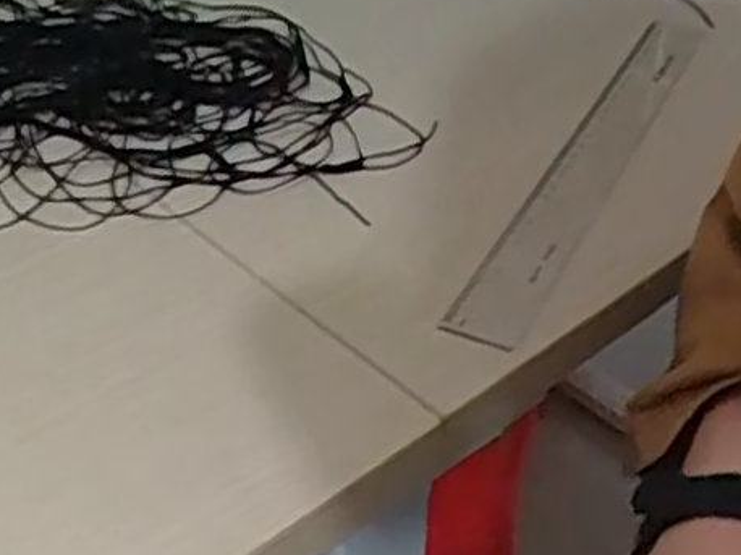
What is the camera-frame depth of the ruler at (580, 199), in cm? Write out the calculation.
Edge pixels: (695, 28), (473, 341)
True size across the line of sight ≈ 18.4 cm
Size in pixels = √((695 - 473)² + (341 - 28)²) = 384 px
Focal length ≈ 1040 px
Depth = focal length × true size / size in pixels = 1040 × 18.4 / 384 = 49.8 cm
